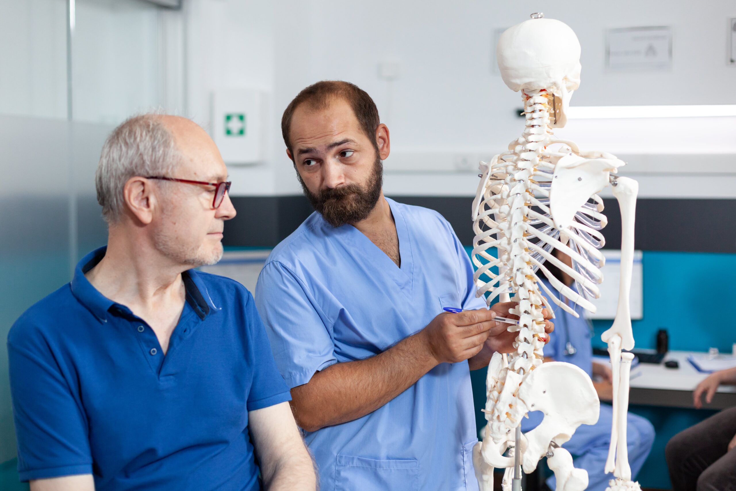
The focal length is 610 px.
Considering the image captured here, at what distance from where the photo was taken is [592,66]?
3002 millimetres

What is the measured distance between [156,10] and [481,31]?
1618 mm

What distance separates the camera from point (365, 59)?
331 cm

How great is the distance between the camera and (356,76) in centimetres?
333

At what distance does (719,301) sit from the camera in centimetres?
291

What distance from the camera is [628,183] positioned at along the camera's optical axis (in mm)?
1145

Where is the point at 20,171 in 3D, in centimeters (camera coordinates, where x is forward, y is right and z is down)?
(185, -106, -23)

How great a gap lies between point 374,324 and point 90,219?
1426mm

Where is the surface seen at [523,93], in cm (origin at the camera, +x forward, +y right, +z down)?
(127, 33, -32)

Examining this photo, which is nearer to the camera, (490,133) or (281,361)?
(281,361)

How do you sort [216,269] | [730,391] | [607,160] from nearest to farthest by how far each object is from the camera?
[607,160], [730,391], [216,269]

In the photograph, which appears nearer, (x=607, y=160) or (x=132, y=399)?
(x=132, y=399)

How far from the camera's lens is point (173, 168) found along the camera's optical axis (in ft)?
3.30

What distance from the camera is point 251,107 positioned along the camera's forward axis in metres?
2.99

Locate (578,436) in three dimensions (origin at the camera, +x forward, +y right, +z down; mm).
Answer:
(2395, 831, 755)

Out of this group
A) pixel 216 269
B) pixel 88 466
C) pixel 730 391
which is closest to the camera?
pixel 88 466

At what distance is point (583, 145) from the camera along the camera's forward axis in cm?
304

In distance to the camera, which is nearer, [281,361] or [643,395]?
[281,361]

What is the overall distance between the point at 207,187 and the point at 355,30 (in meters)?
2.53

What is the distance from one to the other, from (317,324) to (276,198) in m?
1.88

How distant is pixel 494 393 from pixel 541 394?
0.09 metres

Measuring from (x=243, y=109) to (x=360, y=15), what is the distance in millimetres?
872

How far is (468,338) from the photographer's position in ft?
3.98
